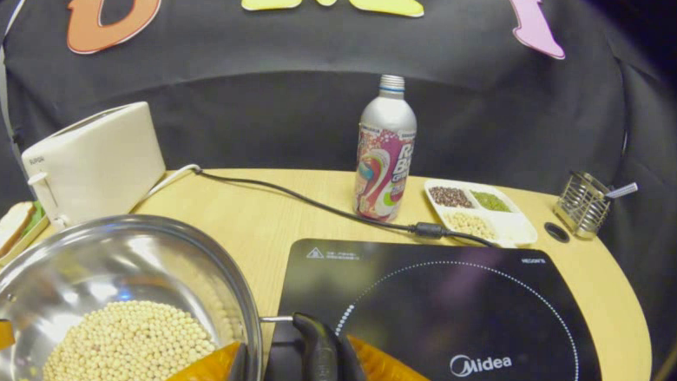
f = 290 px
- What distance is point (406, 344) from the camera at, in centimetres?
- 15.1 cm
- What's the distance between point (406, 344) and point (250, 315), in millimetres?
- 103 mm
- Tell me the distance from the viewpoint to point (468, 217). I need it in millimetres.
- 361 mm
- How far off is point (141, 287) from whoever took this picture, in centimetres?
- 17.8 cm
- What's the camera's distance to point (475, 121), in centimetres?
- 56.4 cm
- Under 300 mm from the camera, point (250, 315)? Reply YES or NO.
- YES
